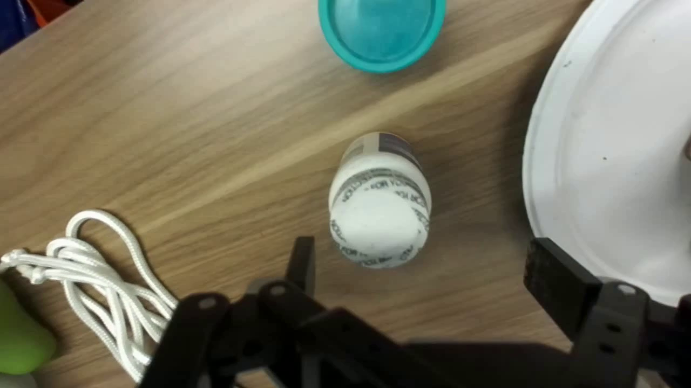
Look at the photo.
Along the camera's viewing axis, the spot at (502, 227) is 24.2 cm out.
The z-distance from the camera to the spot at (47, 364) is 31.0 cm.
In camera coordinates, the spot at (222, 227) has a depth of 25.8 cm.
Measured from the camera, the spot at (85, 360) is 30.6 cm away.
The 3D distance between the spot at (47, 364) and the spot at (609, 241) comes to 40.9 cm.
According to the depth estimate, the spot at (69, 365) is 30.9 cm from the camera.
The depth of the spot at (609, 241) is 23.2 cm.
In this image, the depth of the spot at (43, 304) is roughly 29.1 cm.
